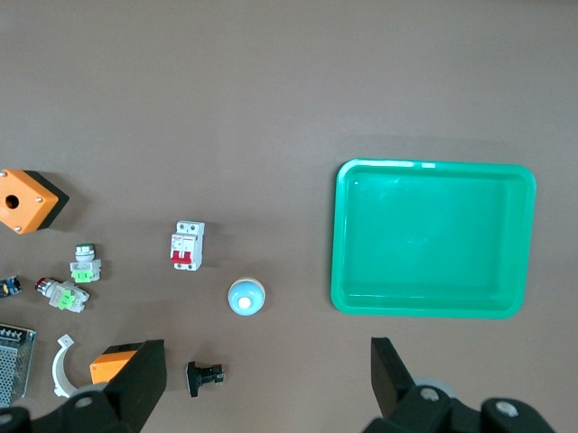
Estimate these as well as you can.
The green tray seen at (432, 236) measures 33.4 cm across.
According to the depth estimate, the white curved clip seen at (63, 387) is 61.6 cm from the camera.
